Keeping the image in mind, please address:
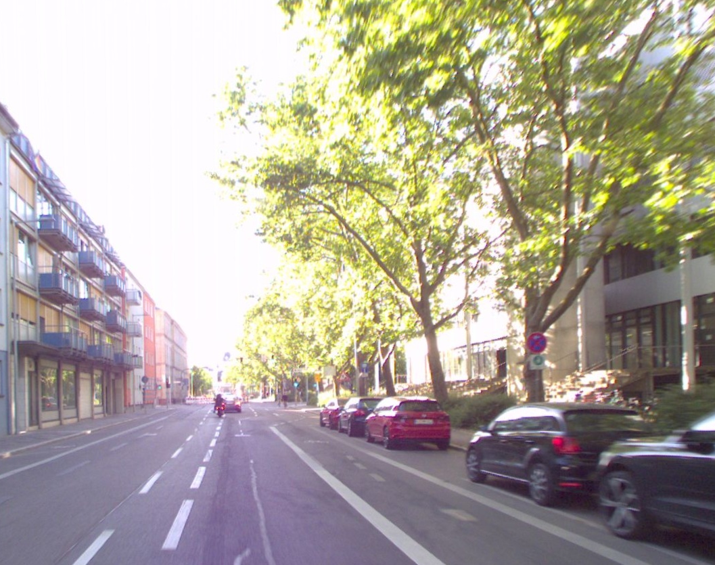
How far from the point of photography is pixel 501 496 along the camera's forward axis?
399 inches

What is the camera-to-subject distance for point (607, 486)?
793 cm

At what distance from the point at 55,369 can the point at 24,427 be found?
6.70 m

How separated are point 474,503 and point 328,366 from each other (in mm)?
49578

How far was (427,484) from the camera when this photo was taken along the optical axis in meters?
11.3

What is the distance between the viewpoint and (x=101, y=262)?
130 feet

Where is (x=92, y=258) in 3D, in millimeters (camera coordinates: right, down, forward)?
(-15886, -1563, 37338)

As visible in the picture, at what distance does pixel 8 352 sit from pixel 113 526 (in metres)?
20.2

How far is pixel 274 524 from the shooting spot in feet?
24.2

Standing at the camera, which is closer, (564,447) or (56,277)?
(564,447)

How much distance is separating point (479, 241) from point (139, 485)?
24.9 m

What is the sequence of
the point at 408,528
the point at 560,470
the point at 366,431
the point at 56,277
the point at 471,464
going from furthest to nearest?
the point at 56,277, the point at 366,431, the point at 471,464, the point at 560,470, the point at 408,528

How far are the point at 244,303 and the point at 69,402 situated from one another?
27623 mm

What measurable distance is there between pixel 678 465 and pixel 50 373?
31.5m

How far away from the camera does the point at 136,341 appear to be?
58736 millimetres

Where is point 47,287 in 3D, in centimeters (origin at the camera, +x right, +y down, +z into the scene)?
(-1465, 9, 2897)

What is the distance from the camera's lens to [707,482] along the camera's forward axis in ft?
20.8

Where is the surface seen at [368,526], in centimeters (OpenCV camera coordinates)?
(9, 277, 745)

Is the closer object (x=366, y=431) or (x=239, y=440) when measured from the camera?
(x=239, y=440)

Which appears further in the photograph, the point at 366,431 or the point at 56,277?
the point at 56,277

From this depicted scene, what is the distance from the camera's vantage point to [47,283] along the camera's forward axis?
95.2 ft

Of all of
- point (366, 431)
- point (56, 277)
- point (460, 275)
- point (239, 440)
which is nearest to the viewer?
point (239, 440)

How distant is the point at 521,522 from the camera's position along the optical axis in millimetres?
8115
